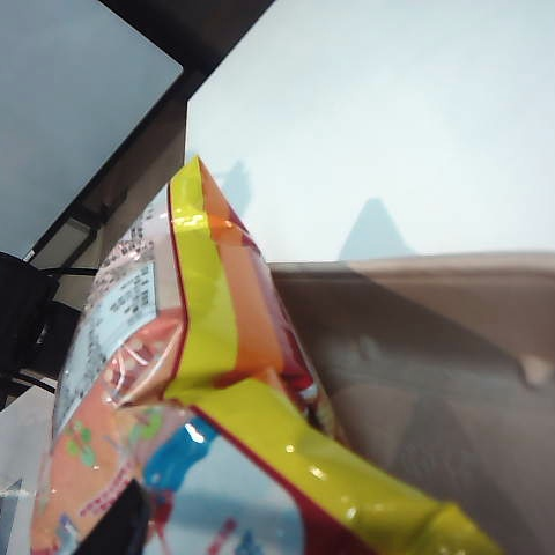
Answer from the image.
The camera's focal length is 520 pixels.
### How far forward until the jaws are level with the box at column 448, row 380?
roughly 88 millimeters

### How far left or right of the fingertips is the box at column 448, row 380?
right 83 millimeters

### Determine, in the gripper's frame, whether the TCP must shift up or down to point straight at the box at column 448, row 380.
down

